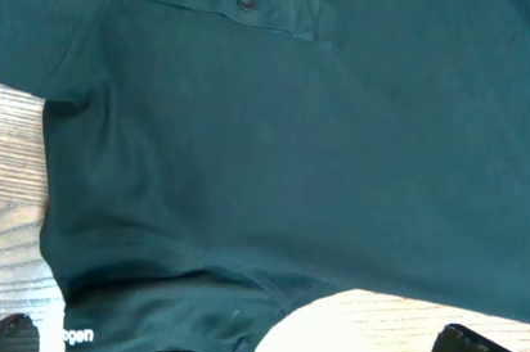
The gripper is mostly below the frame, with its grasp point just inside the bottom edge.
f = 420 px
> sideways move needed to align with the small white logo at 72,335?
10.6 cm left
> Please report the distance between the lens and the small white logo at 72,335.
26.8 cm
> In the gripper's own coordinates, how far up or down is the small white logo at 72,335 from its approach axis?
12.9 cm down
